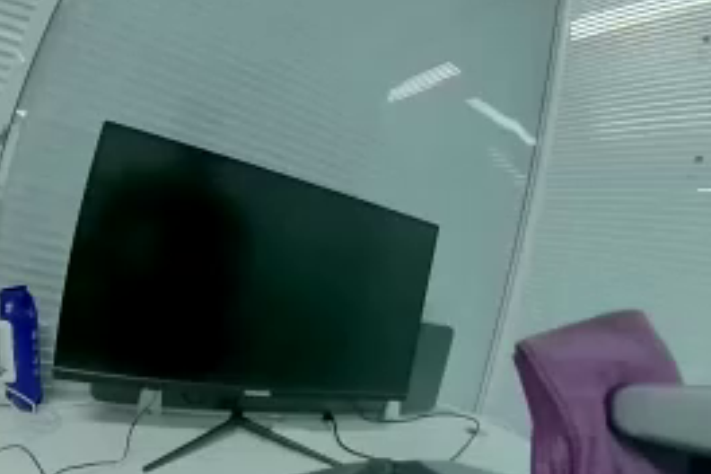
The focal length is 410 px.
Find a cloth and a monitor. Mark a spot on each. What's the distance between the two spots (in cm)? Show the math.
Cloth: pixel (591, 394), depth ≈ 18.1 cm
Monitor: pixel (249, 265), depth ≈ 61.5 cm
Offset in the image plane ≈ 32.9 cm
Depth offset = 61.5 − 18.1 = 43.4 cm
Total distance = √(offset in the image plane² + depth offset²) = √(32.9² + 43.4²) = 54.5 cm
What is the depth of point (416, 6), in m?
0.928
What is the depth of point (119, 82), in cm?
60.0
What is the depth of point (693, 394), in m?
0.154
